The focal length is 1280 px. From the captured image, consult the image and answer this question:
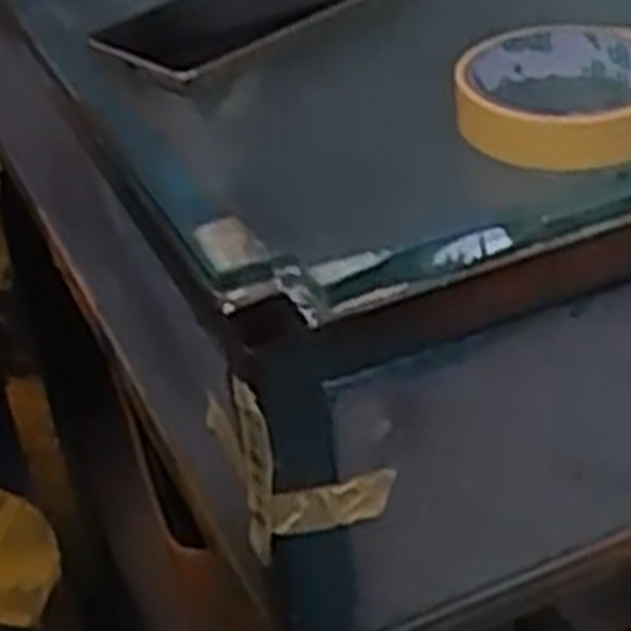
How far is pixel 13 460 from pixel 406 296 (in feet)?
2.27

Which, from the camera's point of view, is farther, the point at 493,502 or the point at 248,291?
the point at 493,502

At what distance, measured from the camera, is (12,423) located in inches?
40.54

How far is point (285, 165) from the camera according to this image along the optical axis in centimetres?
76.6

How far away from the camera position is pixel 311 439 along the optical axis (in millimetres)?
442

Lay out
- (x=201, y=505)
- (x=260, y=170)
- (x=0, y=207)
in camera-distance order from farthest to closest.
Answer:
(x=0, y=207) > (x=260, y=170) > (x=201, y=505)

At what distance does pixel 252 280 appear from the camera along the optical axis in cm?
43.9

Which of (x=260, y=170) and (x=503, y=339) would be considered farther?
(x=260, y=170)

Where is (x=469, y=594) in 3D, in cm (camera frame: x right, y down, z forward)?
(6.3, 11.5, 52.6)

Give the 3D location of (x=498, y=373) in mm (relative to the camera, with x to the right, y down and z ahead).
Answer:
(68, 22, 470)

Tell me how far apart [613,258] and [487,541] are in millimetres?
130

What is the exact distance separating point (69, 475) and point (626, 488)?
2.034 ft

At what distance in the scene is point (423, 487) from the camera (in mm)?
481

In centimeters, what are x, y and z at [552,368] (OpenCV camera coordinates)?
(9.0, 2.0, 48.2)

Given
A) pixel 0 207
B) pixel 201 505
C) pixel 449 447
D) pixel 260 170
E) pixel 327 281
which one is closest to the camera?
pixel 327 281

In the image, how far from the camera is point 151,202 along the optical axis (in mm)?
485

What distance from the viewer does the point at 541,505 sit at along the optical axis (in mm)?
520

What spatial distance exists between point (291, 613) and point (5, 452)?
612mm

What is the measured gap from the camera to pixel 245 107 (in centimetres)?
76.7

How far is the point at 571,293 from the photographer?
18.17 inches

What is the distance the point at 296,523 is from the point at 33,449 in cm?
62.6

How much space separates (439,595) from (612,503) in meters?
0.09
